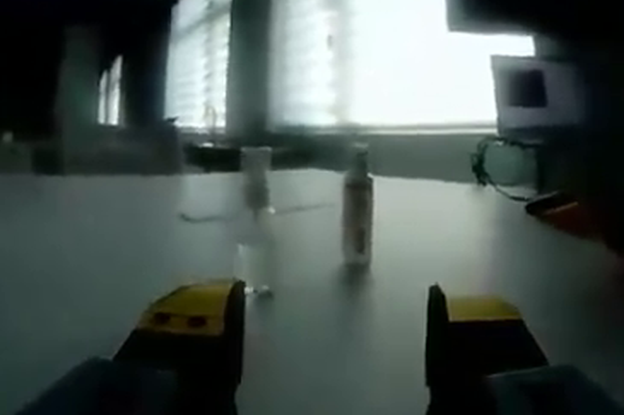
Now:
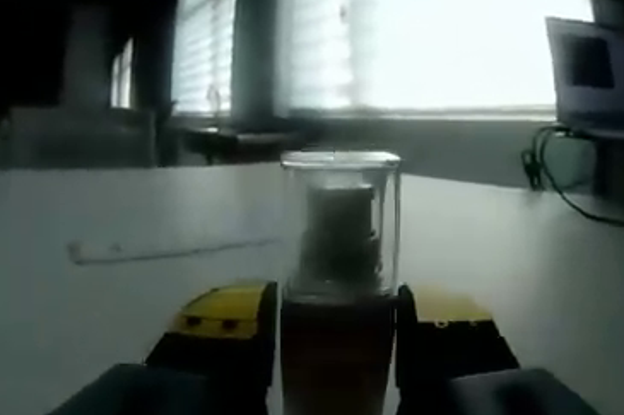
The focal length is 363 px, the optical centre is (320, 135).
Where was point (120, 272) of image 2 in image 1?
[223, 222]
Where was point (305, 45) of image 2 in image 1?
[295, 68]
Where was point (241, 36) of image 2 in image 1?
[236, 58]
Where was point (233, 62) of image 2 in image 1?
[227, 82]
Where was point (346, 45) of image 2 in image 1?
[332, 69]
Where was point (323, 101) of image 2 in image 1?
[313, 118]
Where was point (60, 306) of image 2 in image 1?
[203, 235]
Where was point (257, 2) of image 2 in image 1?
[250, 27]
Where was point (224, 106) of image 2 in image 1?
[219, 123]
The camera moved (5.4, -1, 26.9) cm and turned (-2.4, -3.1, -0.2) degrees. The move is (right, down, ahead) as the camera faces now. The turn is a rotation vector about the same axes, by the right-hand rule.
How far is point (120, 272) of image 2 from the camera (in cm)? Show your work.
In image 1: (223, 222)
Lens distortion: too large to triangulate
Depth by eye ≈ 26.1 cm
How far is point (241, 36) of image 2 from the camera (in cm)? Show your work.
In image 1: (236, 58)
Lens distortion: small
Without the rotation = (236, 58) rotated by (2.4, 3.1, 0.2) degrees = (256, 43)
Shift in x = 256 - 241 = 15 px
Pixels from centre = 256 - 320 = -64 px
Depth = (focal length * move right - pixels from centre * move ahead) / shift = (363 * 5.4 - (-64) * 26.9) / 15 = (1960.2 - (-1721.6)) / 15 = 3681.8 / 15 = 245.5 cm
